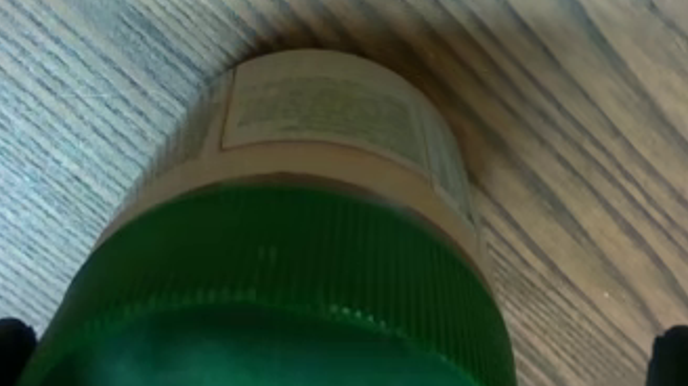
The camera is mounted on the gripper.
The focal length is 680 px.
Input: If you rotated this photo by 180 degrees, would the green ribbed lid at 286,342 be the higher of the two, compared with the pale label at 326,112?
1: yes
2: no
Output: 1
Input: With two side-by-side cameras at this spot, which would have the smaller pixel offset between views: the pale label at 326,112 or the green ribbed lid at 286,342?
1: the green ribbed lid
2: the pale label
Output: 2
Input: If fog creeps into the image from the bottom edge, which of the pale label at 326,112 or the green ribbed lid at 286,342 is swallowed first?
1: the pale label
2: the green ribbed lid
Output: 2
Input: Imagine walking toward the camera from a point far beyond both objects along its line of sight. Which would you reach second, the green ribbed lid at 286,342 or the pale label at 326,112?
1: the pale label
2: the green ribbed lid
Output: 2
